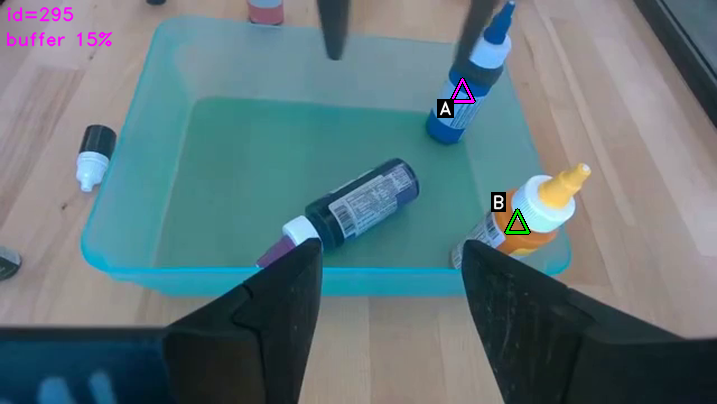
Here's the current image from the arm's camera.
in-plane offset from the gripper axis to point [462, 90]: 0.07 m to the right and 0.04 m up
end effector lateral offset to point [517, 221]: 0.08 m to the right
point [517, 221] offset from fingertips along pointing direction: 0.09 m
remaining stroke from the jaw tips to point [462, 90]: 0.19 m
